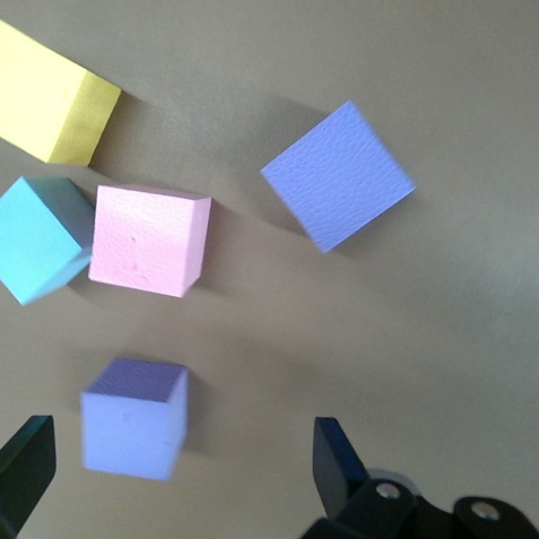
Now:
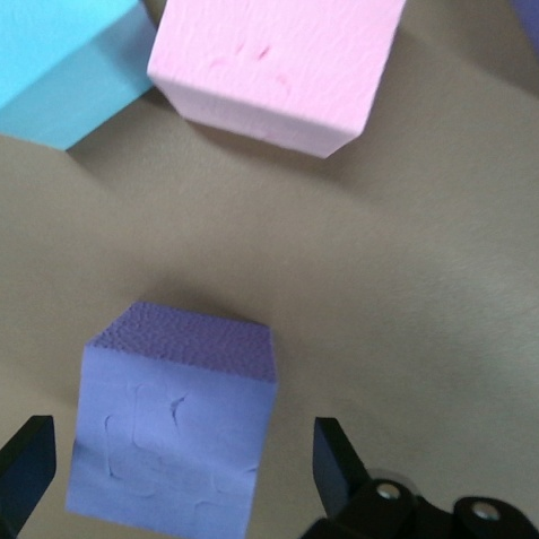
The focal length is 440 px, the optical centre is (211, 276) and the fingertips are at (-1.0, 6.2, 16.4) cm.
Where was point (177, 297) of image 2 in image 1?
[136, 353]
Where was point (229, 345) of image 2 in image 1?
[156, 383]
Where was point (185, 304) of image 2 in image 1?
[140, 357]
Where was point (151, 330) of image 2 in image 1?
[116, 378]
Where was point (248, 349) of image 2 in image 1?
[165, 385]
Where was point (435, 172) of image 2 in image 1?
[257, 277]
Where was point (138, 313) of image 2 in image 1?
[112, 367]
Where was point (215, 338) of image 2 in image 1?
[150, 379]
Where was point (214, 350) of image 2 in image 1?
[146, 388]
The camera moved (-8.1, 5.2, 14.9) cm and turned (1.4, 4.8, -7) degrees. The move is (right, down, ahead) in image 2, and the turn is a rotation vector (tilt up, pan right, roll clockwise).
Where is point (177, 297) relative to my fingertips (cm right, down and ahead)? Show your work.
Same point in image 1: (136, 353)
Lens distortion: small
Corrected for the turn = (136, 353) rotated by (-1.4, -4.8, 7) degrees = (87, 353)
Shift in x = 87 − 177 = -90 px
Pixels from centre = 87 − 211 = -124 px
Depth = (focal length × move right − pixels from centre × move ahead) ÷ shift = (440 × (-8.1) − (-124) × 14.9) ÷ (-90) = (-3564 − (-1847.6)) ÷ (-90) = -1716.4 ÷ (-90) = 19.1 cm
Right of the camera = (x − centre x) × depth ÷ focal length = (177 − 211) × 19.1 ÷ 440 = -1.5 cm
Down from the camera = (y − centre y) × depth ÷ focal length = (297 − 276) × 19.1 ÷ 440 = 0.9 cm
From the fingertips = (right, down, depth) − fingertips = (-1.5, 0.9, 19.1) − (-1.0, 6.2, 16.4) = (-0.5, -5.3, 2.7) cm
Would closing now pinch that exact spot? no
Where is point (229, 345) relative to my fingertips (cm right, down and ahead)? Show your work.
Same point in image 1: (156, 383)
Lens distortion: small
Corrected for the turn = (156, 383) rotated by (-1.4, -4.8, 7) degrees = (104, 386)
Shift in x = 104 − 229 = -125 px
Pixels from centre = 104 − 211 = -107 px
Depth = (focal length × move right − pixels from centre × move ahead) ÷ shift = (440 × (-8.1) − (-107) × 14.9) ÷ (-125) = (-3564 − (-1594.3)) ÷ (-125) = -1969.7 ÷ (-125) = 15.8 cm
Right of the camera = (x − centre x) × depth ÷ focal length = (229 − 211) × 15.8 ÷ 440 = 0.6 cm
Down from the camera = (y − centre y) × depth ÷ focal length = (345 − 276) × 15.8 ÷ 440 = 2.5 cm
From the fingertips = (right, down, depth) − fingertips = (0.6, 2.5, 15.8) − (-1.0, 6.2, 16.4) = (1.6, -3.7, -0.6) cm
Would closing now pinch that exact spot? no
